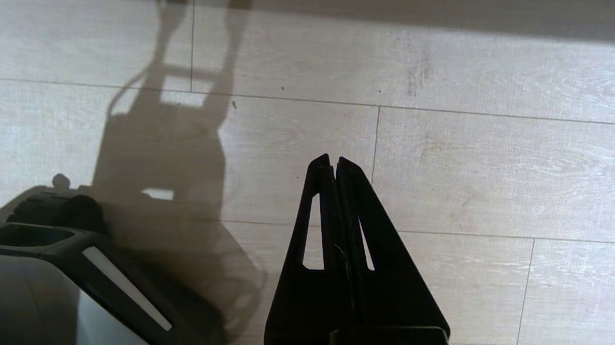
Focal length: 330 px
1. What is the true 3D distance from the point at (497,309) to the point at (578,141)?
approximately 309 mm
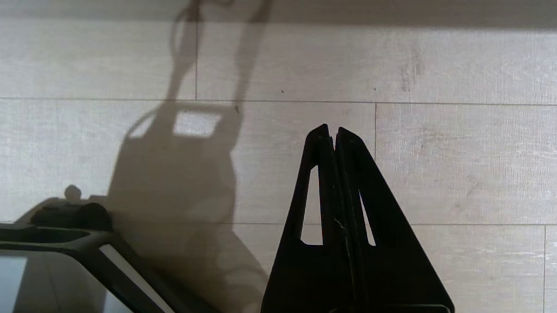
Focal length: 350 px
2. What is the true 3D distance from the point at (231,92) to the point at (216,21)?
approximately 116 mm
